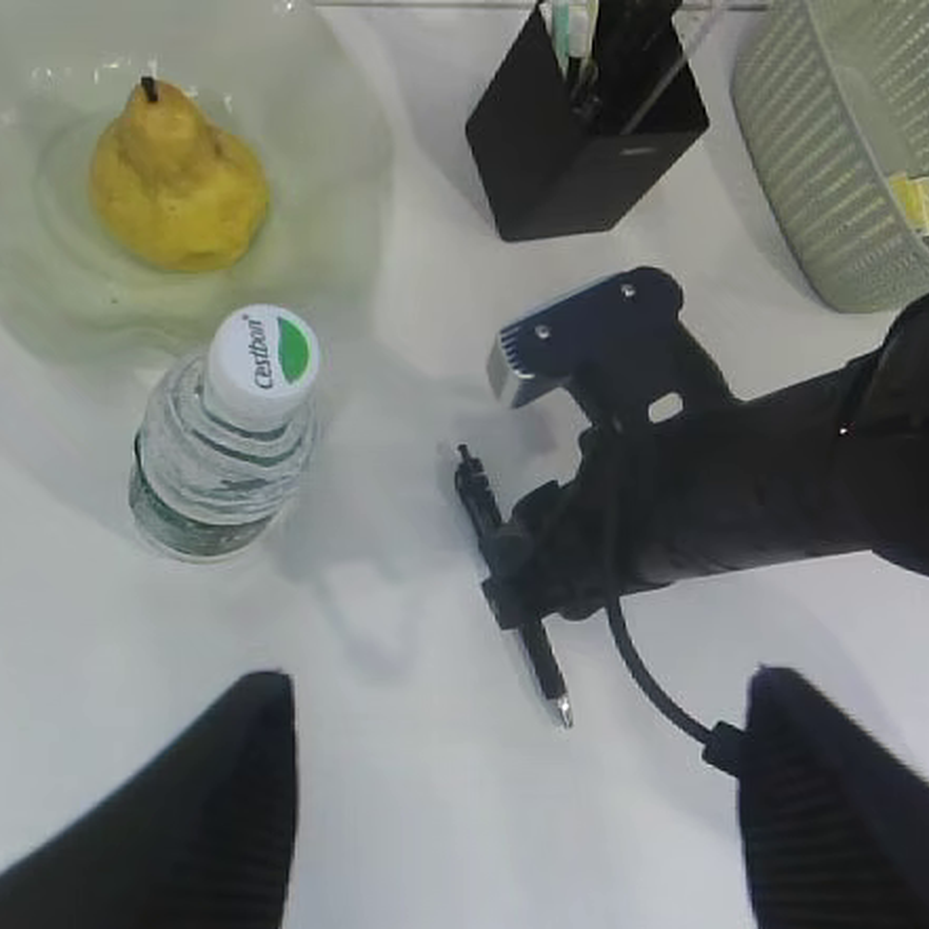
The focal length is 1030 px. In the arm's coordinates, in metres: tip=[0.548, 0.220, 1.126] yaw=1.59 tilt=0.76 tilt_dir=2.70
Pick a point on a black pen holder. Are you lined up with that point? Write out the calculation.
Black pen holder: at (559, 178)
Where the gripper would land if lowered vertically: (179, 778)
Gap right in the picture ~ 0.146 m
Gap up in the picture ~ 0.284 m
Picture right, in the arm's axes = (cos(yaw), sin(yaw)) = (cos(1.59), sin(1.59)) = (-0.019, 1.000)
Picture up, in the arm's axes = (-sin(yaw), cos(yaw)) = (-1.000, -0.019)
Move = gap right * picture right + gap up * picture up = 0.146 * (-0.019, 1.000) + 0.284 * (-1.000, -0.019) = (-0.287, 0.141) m
Goal = tip + move = (0.548, 0.220) + (-0.287, 0.141) = (0.261, 0.361) m
Distance to move = sqrt((-0.287)**2 + 0.141**2) = 0.320 m
Lined up (within 0.02 m)? 0.320 >= 0.02, so no
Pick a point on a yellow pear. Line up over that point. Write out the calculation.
Yellow pear: at (175, 184)
Where the gripper would land if lowered vertically: (179, 778)
Gap right in the picture ~ -0.030 m
Gap up in the picture ~ 0.238 m
Picture right, in the arm's axes = (cos(yaw), sin(yaw)) = (cos(1.59), sin(1.59)) = (-0.019, 1.000)
Picture up, in the arm's axes = (-sin(yaw), cos(yaw)) = (-1.000, -0.019)
Move = gap right * picture right + gap up * picture up = -0.030 * (-0.019, 1.000) + 0.238 * (-1.000, -0.019) = (-0.237, -0.035) m
Goal = tip + move = (0.548, 0.220) + (-0.237, -0.035) = (0.311, 0.185) m
Distance to move = sqrt((-0.237)**2 + (-0.035)**2) = 0.240 m
Lined up before moving (within 0.02 m)? 0.240 >= 0.02, so no
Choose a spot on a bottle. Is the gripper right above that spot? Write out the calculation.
Bottle: at (228, 432)
Where the gripper would land if lowered vertically: (179, 778)
Gap right in the picture ~ -0.011 m, after correcting for the viewing angle (in raw pixels, the point is right of the landing spot)
Gap up in the picture ~ 0.103 m
Picture right, in the arm's axes = (cos(yaw), sin(yaw)) = (cos(1.59), sin(1.59)) = (-0.019, 1.000)
Picture up, in the arm's axes = (-sin(yaw), cos(yaw)) = (-1.000, -0.019)
Move = gap right * picture right + gap up * picture up = -0.011 * (-0.019, 1.000) + 0.103 * (-1.000, -0.019) = (-0.103, -0.013) m
Goal = tip + move = (0.548, 0.220) + (-0.103, -0.013) = (0.445, 0.207) m
Distance to move = sqrt((-0.103)**2 + (-0.013)**2) = 0.104 m
Lined up (within 0.02 m)? 0.104 >= 0.02, so no
